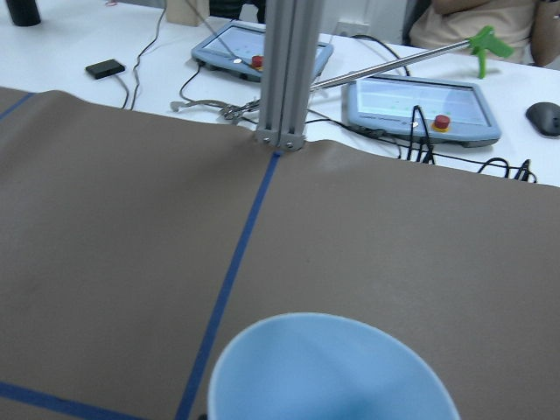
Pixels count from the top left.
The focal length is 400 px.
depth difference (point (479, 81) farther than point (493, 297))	633 mm
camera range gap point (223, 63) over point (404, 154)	129 mm
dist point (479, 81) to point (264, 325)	1091 mm
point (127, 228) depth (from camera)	456 mm
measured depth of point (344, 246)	462 mm
